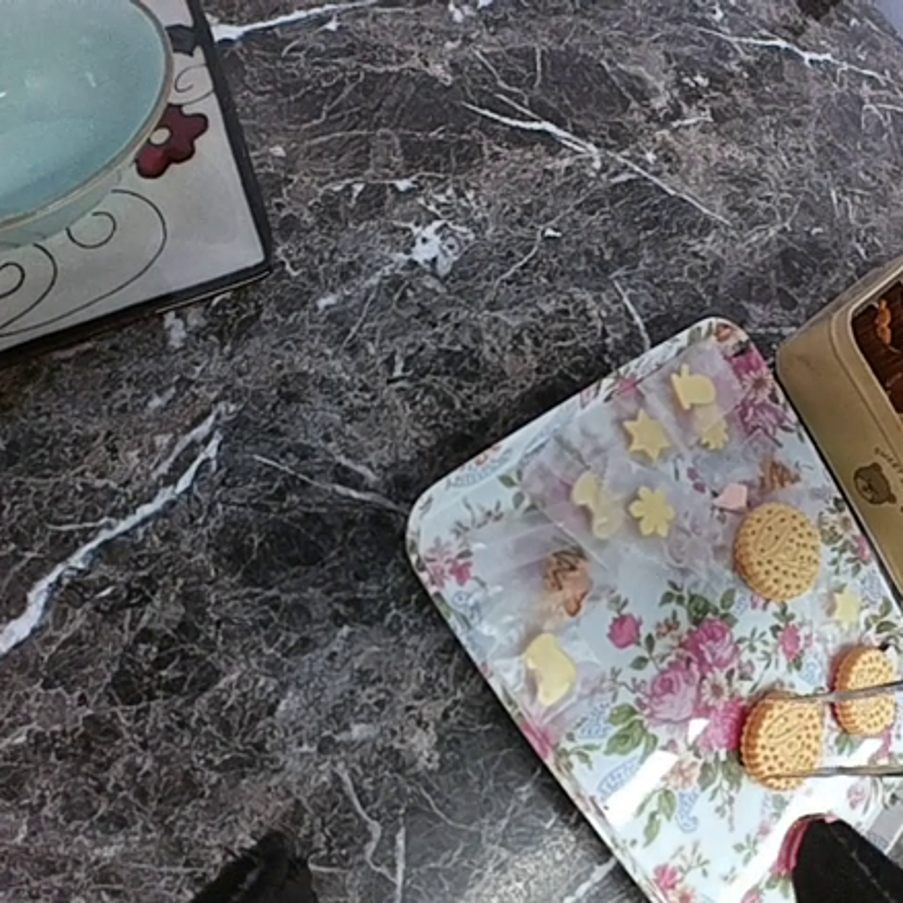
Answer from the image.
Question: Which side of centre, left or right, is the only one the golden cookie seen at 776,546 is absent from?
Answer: left

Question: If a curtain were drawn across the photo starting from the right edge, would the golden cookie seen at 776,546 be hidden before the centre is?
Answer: yes

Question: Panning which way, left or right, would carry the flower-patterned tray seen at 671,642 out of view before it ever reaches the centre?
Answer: left

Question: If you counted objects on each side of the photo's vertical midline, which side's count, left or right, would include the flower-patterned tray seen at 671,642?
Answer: right

